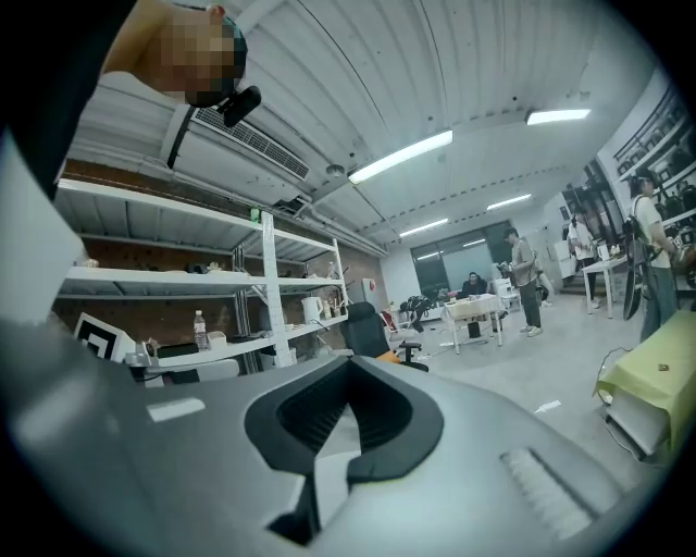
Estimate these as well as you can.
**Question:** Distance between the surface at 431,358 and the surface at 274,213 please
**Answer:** 9.9 ft

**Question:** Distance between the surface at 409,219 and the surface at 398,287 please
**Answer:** 7.0 ft

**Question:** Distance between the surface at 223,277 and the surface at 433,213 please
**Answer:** 12.0 ft

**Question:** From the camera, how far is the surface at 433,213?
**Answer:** 10.3 ft

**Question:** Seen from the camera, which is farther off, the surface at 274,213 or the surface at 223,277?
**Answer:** The surface at 274,213

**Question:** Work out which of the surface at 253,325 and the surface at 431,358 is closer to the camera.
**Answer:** The surface at 253,325

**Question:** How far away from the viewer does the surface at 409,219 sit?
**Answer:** 10.9 ft

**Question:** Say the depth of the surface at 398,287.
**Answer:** 15.7 ft

